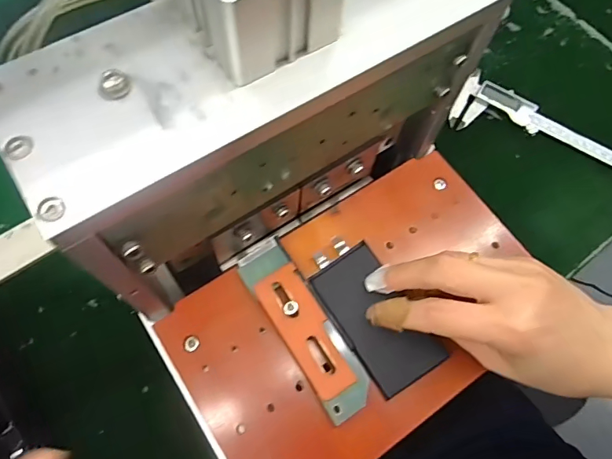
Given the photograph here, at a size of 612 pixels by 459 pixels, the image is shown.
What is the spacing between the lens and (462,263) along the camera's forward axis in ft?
0.796

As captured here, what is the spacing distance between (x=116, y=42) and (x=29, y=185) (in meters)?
0.069

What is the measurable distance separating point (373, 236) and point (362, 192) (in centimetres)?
3.3

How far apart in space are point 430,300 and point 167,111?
0.534ft

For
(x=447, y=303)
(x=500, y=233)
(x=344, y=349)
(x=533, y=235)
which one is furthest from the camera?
(x=533, y=235)

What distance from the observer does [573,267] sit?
1.410ft

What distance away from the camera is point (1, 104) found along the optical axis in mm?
170

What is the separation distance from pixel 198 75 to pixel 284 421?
7.62 inches

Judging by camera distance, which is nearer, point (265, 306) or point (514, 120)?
point (265, 306)

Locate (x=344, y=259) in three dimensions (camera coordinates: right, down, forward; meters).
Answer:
(0.024, 0.019, 0.288)

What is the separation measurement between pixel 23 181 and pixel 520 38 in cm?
54.2

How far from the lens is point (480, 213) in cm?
31.4

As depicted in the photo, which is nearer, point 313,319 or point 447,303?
point 447,303

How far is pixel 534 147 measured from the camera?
46.8cm

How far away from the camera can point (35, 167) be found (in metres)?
0.163

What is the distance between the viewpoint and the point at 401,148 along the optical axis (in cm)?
33.2

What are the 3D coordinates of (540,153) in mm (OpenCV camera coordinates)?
(241, -78, 469)

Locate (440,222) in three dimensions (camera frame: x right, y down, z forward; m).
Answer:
(0.092, -0.005, 0.311)

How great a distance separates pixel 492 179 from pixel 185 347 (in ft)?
1.151

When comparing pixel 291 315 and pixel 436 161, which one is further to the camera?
pixel 436 161

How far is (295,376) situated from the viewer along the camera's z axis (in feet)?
0.889

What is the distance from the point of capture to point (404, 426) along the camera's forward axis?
26.5cm

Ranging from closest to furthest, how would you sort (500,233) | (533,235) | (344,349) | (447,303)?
1. (447,303)
2. (344,349)
3. (500,233)
4. (533,235)
